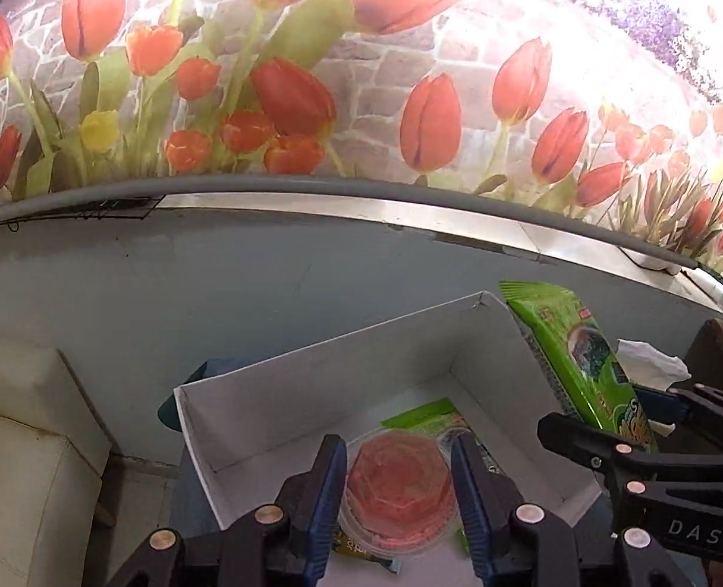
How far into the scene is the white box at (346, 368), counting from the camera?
around 28.6 cm
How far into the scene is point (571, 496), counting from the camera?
around 27.4 cm
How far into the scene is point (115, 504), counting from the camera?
around 67.8 cm
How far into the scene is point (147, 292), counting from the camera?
around 44.5 cm
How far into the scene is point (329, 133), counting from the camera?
around 31.9 cm
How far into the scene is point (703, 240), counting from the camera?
around 42.0 cm
